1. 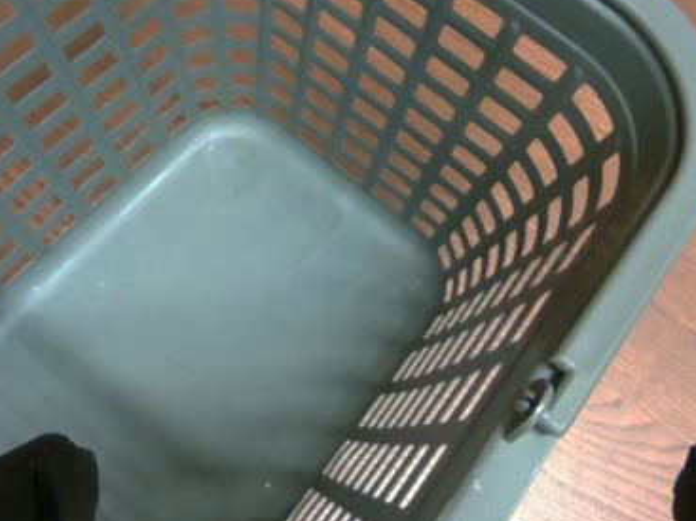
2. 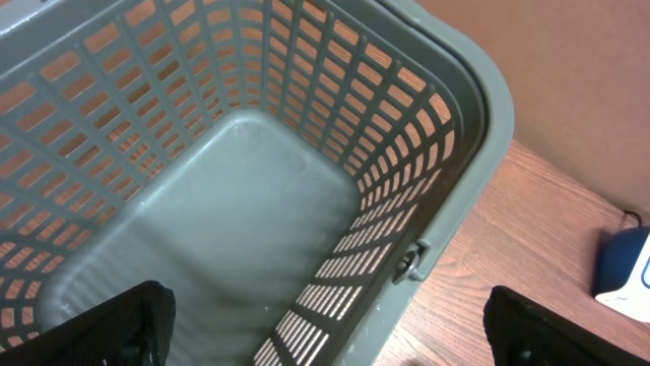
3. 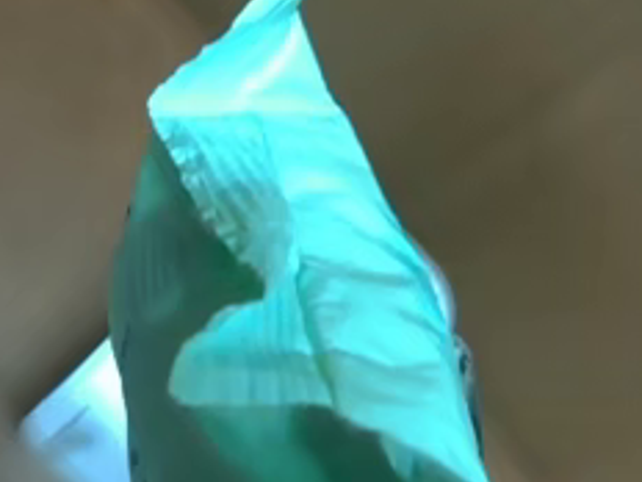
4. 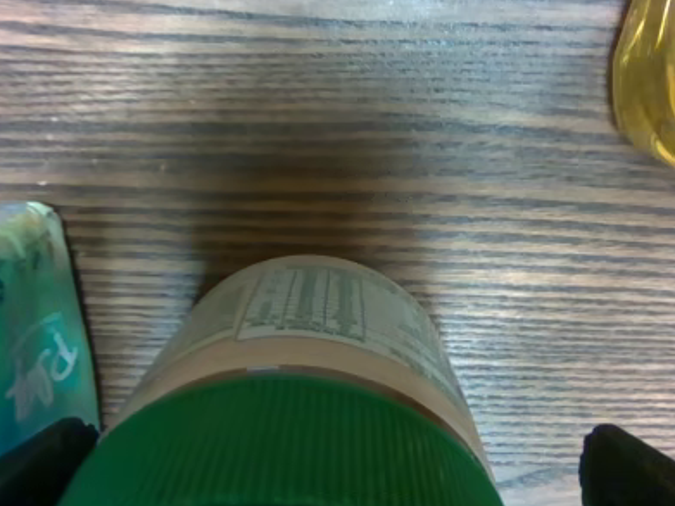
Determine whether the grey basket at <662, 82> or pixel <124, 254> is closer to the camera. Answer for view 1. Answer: The grey basket at <662, 82> is the nearer one.
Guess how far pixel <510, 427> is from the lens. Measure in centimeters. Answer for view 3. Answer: 41.9 centimeters, roughly.
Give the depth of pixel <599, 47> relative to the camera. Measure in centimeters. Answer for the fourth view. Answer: Estimated at 12.1 centimeters.
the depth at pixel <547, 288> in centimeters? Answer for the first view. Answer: 24.3 centimeters from the camera.
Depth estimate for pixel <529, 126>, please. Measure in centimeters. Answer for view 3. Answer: Somewhere near 33.8 centimeters.
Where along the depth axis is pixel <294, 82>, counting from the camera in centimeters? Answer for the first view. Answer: It's 42.0 centimeters away.
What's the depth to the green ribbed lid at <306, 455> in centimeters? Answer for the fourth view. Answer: Its depth is about 6.3 centimeters.
